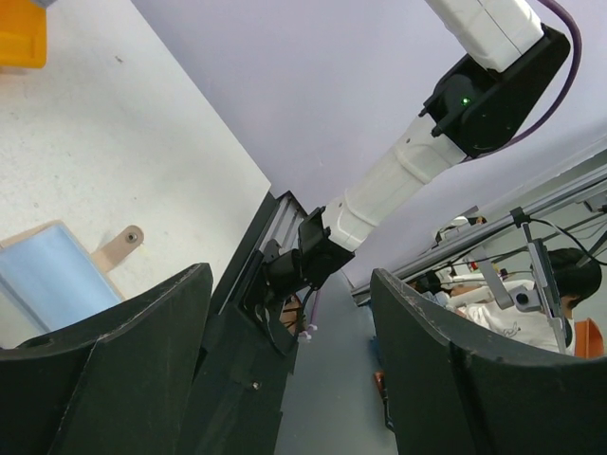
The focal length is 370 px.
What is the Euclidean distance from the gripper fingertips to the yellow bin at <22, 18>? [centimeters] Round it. Around 40 centimetres
